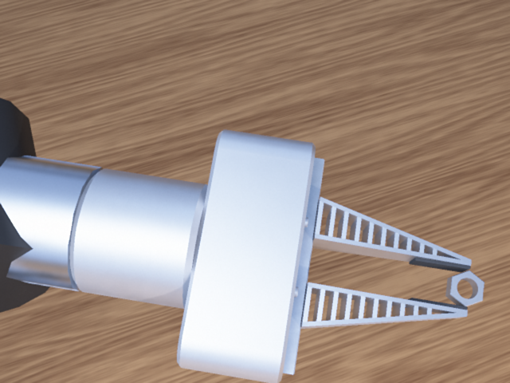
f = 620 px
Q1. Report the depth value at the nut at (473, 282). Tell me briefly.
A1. Around 31.2 cm.

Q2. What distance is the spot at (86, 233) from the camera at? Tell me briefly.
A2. It's 29.1 cm away.

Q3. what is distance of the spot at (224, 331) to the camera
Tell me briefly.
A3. Roughly 28.4 cm.

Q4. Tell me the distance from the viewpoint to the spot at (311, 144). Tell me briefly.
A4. Depth: 31.2 cm.

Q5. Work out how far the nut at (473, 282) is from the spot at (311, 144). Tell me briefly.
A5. The distance is about 10.6 cm.

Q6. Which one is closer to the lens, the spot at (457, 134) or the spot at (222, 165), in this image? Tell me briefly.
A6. The spot at (222, 165), I think.

